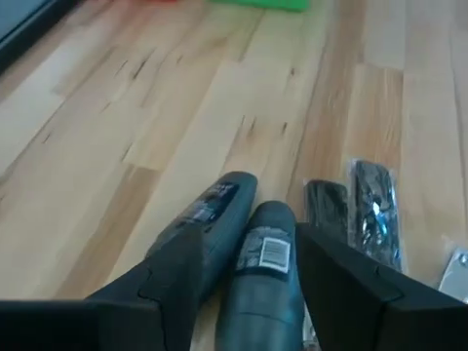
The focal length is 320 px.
Compute the x-y correction (end-effector frame, no approach) needed to point the gripper at the barcode label at (276, 248). Use m.
right 0.019 m, down 0.043 m

How far does the TCP still need to travel forward to reach the level of the barcode label at (276, 248) in m?
0.058 m

